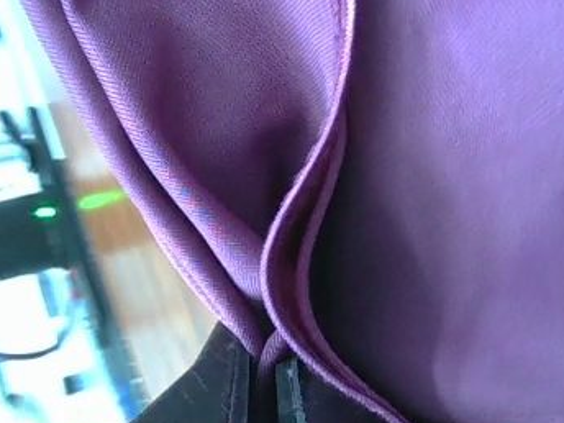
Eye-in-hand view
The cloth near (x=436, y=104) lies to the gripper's right.
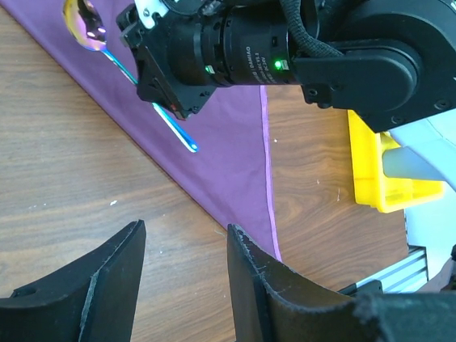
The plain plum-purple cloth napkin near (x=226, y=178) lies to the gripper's right.
